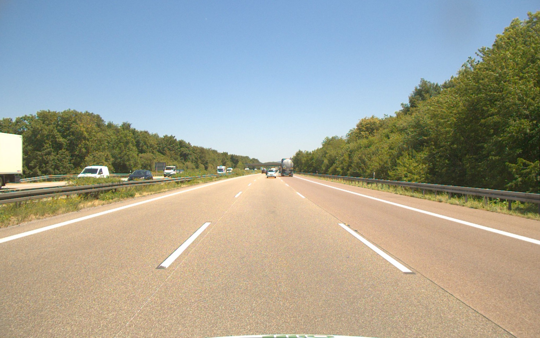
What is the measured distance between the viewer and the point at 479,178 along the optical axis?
30393 mm

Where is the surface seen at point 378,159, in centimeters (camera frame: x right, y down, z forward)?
(1407, -91, 6145)

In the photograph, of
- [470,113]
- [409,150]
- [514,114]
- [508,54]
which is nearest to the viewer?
[514,114]

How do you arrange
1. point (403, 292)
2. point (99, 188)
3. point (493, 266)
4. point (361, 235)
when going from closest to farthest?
1. point (403, 292)
2. point (493, 266)
3. point (361, 235)
4. point (99, 188)

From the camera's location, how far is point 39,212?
48.2 feet

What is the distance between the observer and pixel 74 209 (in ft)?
54.3

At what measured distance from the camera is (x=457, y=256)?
8.10 meters

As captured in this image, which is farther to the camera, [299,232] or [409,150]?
[409,150]

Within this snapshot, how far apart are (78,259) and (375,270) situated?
15.8ft

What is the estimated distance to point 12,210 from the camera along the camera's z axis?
14.2m

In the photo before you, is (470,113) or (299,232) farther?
(470,113)

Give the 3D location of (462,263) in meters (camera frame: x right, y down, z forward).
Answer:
(3.13, 1.53, 7.55)

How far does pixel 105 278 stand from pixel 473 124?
33.2 m

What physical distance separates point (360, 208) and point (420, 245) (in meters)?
8.90

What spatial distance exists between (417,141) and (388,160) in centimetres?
644

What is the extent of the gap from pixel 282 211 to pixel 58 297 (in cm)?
1126

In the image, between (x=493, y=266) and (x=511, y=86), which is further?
(x=511, y=86)

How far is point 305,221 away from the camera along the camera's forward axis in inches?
527

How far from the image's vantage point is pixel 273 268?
7.06 meters

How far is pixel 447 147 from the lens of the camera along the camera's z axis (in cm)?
3061

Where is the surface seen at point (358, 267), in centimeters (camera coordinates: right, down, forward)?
(131, 151, 709)

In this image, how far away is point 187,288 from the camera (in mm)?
5706

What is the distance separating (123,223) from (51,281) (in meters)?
6.47
